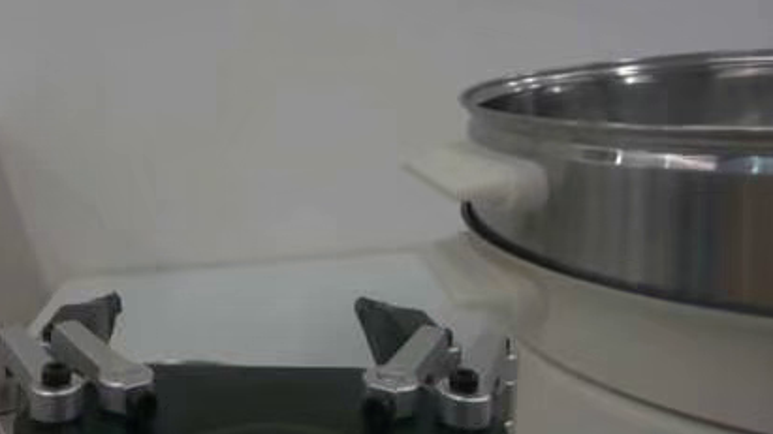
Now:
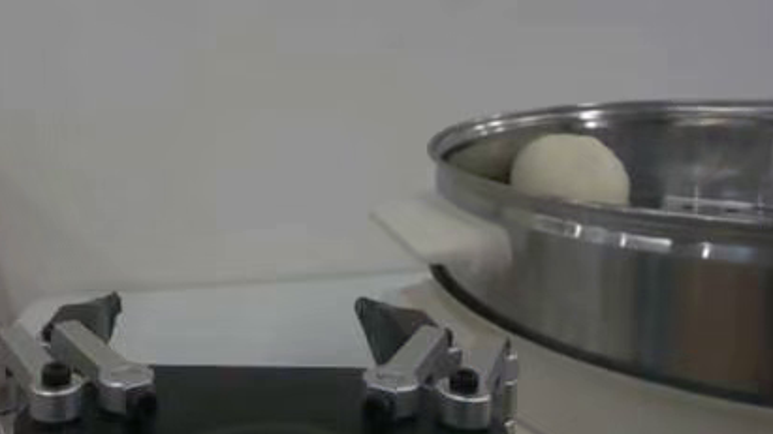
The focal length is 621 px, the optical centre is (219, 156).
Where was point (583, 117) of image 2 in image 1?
[621, 73]
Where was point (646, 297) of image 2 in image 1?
[691, 218]
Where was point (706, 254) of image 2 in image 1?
[755, 169]
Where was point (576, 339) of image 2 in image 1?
[618, 268]
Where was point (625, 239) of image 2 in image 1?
[669, 161]
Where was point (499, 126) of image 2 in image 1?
[533, 83]
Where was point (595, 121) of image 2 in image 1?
[633, 76]
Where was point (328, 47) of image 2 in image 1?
[356, 20]
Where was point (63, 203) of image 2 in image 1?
[94, 183]
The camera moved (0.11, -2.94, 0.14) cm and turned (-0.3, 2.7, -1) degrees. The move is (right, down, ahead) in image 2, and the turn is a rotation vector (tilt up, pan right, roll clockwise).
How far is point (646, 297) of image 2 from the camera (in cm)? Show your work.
Same point in image 1: (691, 218)
Lens distortion: small
Corrected for the turn = (691, 218) rotated by (0.3, -2.7, 1) degrees = (645, 220)
Shift in y = 220 - 297 = -77 px
Pixels from centre = 220 - 156 = 64 px
Depth = (focal length * move down - pixels from centre * move ahead) / shift = (621 * (-2.94) - 64 * 0.14) / (-77) = (-1825.74 - 8.96) / (-77) = -1834.7 / (-77) = 23.8 cm
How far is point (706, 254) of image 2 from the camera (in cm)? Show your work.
Same point in image 1: (755, 169)
Lens distortion: too large to triangulate
Estimated depth ~ 22.2 cm
